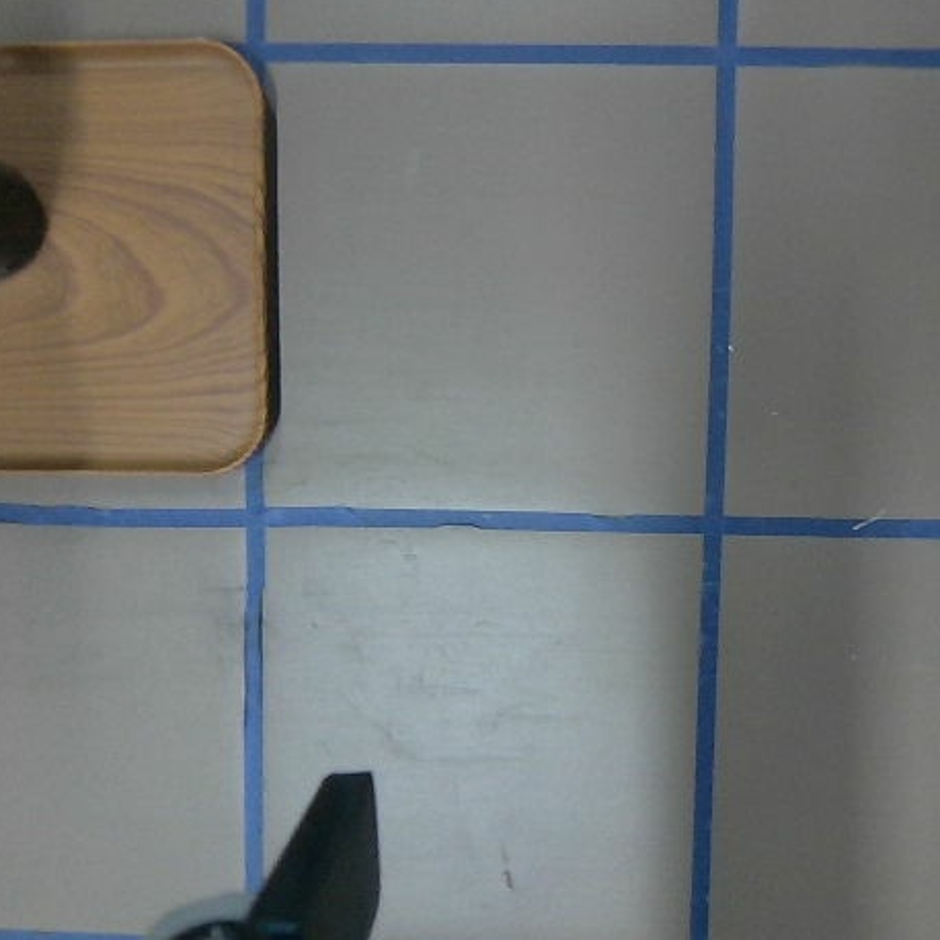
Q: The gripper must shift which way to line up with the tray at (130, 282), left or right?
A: Left.
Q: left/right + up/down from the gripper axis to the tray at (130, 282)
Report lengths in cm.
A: Left 24.9cm and up 10.9cm.
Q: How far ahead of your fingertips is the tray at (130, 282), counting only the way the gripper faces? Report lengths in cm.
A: 34.4cm.
